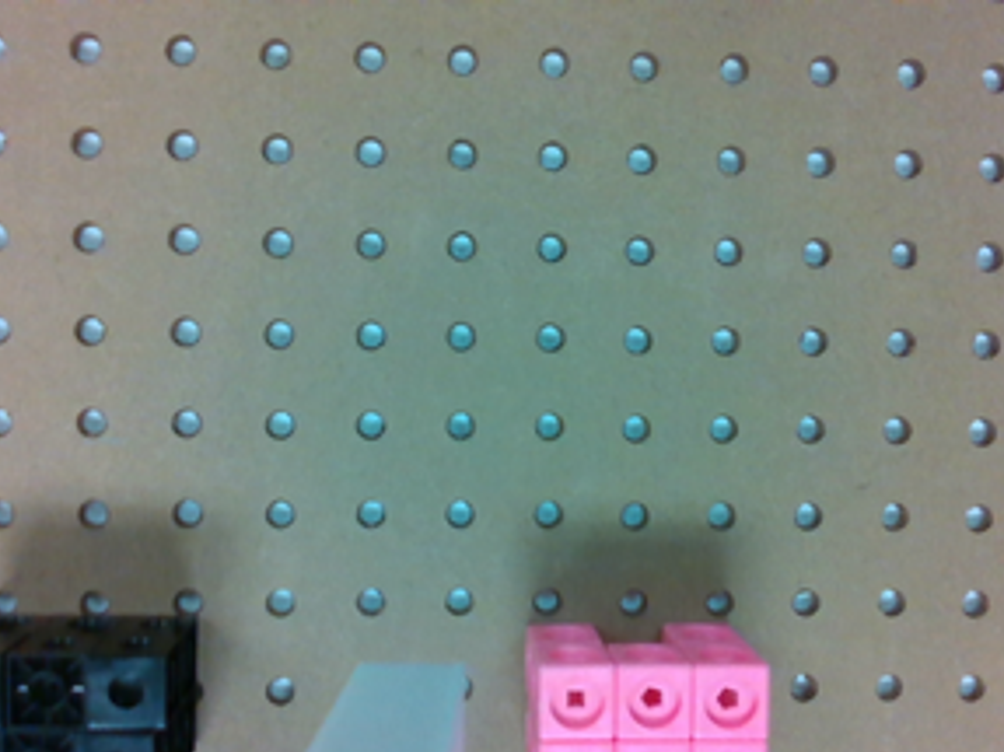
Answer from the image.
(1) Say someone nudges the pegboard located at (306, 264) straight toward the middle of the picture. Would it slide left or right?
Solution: Right
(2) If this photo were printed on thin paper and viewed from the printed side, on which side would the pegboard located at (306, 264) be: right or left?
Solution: Left
